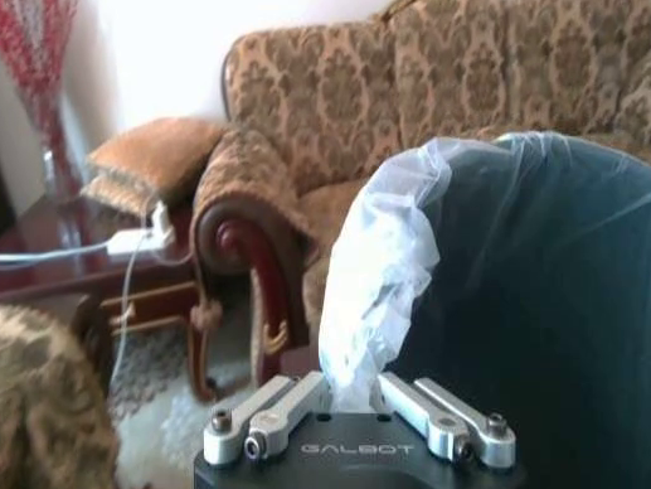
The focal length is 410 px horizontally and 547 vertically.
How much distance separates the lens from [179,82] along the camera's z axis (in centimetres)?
197.6

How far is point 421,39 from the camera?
1.815 m

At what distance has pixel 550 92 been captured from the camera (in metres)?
1.909

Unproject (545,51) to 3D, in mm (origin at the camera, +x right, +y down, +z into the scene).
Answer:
(1024, -676, 1878)

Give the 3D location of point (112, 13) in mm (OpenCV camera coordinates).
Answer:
(-977, -796, 1841)

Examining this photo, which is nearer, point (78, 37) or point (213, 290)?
point (213, 290)

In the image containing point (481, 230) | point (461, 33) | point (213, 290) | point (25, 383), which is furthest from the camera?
point (461, 33)

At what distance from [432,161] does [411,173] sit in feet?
0.056

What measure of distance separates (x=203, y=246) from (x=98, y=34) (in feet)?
3.730

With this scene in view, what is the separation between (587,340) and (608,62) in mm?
2146

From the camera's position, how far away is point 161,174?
5.061ft

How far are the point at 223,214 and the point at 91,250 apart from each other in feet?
1.838

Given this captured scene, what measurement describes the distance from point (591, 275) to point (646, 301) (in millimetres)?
29

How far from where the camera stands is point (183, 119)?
6.013ft

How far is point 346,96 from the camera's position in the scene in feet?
5.918

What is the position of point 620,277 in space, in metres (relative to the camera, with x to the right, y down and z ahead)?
(0.174, 0.015, 0.242)

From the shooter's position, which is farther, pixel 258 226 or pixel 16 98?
pixel 16 98

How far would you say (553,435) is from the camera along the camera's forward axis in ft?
0.909

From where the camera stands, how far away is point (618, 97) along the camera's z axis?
195.7cm

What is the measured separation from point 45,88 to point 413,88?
5.268ft

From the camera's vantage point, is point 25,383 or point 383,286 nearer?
point 383,286

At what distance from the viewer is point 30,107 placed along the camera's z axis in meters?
1.701

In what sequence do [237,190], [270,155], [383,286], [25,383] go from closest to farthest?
1. [383,286]
2. [25,383]
3. [237,190]
4. [270,155]
